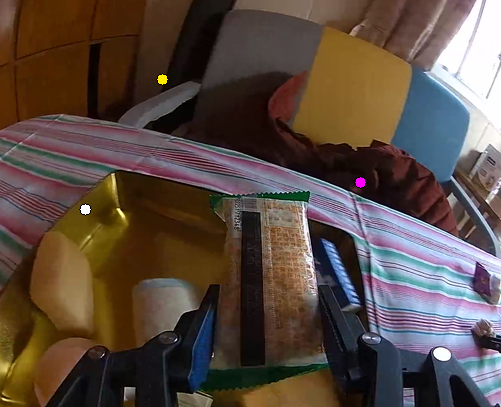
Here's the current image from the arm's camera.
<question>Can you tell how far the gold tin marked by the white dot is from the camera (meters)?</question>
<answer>0.211 m</answer>
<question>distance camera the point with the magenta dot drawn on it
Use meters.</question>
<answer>0.598 m</answer>
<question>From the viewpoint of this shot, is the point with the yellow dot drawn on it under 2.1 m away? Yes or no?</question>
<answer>yes</answer>
